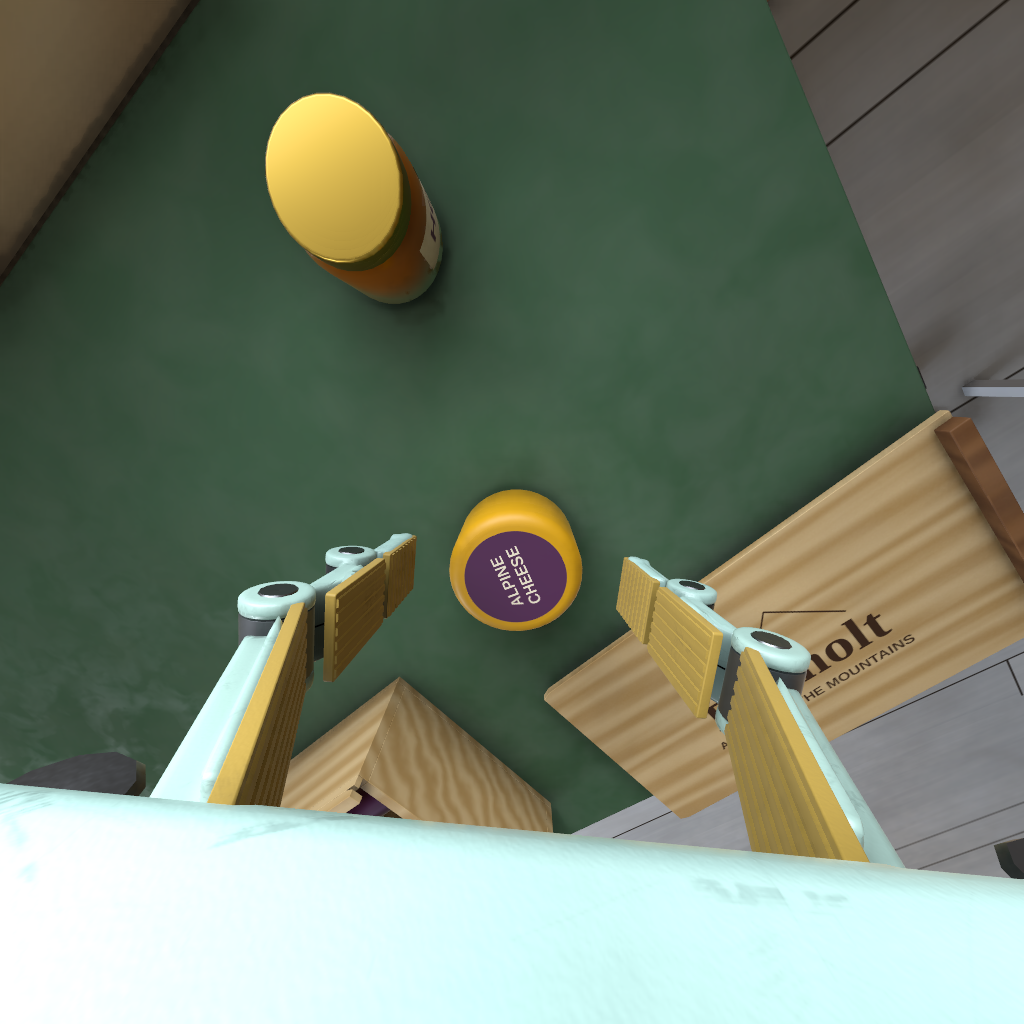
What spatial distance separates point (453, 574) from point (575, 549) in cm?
7.8

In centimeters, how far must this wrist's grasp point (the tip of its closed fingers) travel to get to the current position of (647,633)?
6.8

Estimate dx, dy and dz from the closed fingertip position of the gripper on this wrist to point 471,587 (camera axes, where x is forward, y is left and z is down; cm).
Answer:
(3.5, 2.9, 1.0)

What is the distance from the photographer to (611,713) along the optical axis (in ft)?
1.040

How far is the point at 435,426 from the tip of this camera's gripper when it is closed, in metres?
0.132

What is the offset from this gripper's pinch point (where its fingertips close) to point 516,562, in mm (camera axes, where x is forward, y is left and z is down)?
(29, 0, -7)

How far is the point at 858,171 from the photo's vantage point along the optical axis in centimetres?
84.2

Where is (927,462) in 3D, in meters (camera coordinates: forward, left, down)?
(0.242, -0.275, -0.033)

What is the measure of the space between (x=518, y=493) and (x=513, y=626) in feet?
0.296

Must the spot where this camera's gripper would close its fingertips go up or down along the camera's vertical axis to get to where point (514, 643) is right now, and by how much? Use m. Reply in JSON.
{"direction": "down", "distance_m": 0.077}

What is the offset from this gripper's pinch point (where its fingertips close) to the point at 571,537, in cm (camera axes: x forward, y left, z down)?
(3.2, -3.4, -2.2)

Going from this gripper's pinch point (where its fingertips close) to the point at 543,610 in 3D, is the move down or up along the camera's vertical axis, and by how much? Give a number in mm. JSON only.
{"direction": "down", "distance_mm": 26}

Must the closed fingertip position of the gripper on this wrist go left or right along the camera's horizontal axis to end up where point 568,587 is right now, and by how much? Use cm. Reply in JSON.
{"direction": "right", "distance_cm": 3.2}

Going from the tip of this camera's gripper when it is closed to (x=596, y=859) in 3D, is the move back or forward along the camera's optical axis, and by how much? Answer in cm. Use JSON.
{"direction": "back", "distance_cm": 17.1}

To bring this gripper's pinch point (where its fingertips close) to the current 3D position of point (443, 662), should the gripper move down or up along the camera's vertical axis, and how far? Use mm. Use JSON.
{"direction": "down", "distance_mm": 97}

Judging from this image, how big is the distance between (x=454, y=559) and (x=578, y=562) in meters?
0.077

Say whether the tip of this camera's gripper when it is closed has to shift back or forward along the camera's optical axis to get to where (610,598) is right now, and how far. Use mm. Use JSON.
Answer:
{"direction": "forward", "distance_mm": 107}

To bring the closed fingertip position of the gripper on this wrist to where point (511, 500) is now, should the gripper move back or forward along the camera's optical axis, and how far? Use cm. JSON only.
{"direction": "forward", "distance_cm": 4.6}

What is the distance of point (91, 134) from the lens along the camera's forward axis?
21.8cm

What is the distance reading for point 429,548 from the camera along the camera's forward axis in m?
0.293
